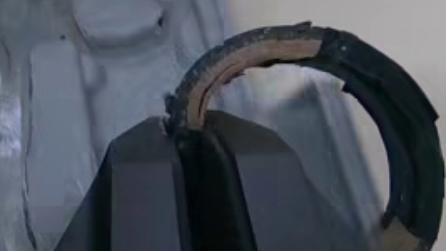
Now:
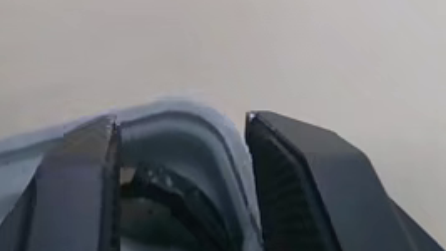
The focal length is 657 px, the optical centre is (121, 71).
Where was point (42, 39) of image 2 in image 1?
out of view
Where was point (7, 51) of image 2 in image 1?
out of view
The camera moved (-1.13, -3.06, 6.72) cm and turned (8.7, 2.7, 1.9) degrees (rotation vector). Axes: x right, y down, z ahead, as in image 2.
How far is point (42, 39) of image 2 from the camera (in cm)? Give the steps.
In image 1: out of view, so can't triangulate
Estimated depth ≈ 18.3 cm
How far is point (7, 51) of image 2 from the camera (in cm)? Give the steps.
In image 1: out of view, so can't triangulate
Estimated depth ≈ 18.2 cm
